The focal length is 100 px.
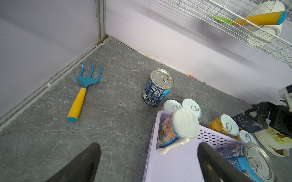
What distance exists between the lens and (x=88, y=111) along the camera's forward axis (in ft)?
1.040

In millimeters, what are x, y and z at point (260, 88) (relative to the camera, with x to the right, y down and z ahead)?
(617, -5, 559)

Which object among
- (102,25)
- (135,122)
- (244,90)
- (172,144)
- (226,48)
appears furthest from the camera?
(244,90)

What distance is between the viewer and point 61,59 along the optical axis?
0.399m

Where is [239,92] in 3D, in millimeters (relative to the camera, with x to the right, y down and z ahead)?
(543, 18, 605)

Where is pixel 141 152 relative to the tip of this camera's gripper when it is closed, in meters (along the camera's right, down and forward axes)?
(-0.016, 0.119, 0.200)

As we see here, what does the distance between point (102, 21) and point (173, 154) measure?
0.628 metres

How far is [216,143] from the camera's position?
34.6 cm

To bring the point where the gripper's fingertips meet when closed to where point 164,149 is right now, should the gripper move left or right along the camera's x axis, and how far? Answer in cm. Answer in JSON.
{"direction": "right", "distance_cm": 4.5}

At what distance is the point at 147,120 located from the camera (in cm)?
35.8

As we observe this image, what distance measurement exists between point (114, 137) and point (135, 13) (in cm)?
50.1

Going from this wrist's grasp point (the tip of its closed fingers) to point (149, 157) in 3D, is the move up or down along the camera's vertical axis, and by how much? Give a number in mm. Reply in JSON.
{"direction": "down", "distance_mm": 88}

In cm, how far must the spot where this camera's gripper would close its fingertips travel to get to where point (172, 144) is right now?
16.8

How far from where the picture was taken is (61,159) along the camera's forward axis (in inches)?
9.39

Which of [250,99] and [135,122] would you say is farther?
[250,99]

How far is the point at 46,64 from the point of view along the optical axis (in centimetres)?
34.8

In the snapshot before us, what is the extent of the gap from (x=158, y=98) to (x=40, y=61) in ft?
1.296

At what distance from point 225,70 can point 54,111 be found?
73.9cm

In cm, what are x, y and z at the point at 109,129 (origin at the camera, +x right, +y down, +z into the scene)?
(-11.2, 11.2, 30.4)

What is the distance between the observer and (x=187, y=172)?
29.7 cm

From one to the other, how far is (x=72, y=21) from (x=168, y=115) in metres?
0.470

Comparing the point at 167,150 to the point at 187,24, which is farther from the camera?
the point at 187,24

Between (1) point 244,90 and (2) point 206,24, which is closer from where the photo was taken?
(2) point 206,24

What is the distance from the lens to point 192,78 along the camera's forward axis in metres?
0.576

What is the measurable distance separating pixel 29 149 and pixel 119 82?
0.944 feet

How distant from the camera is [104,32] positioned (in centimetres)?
56.6

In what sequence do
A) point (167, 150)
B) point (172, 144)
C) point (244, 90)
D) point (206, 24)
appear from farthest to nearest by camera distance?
1. point (244, 90)
2. point (206, 24)
3. point (167, 150)
4. point (172, 144)
